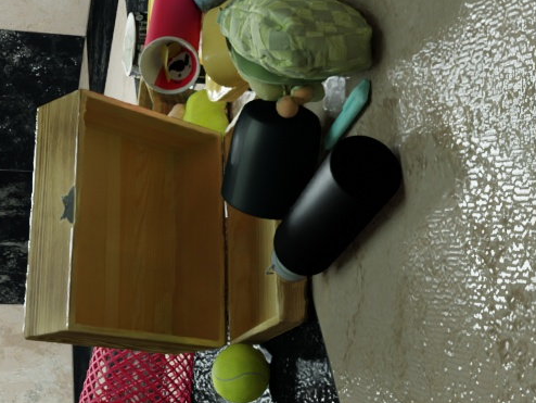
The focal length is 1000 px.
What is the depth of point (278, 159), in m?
0.935
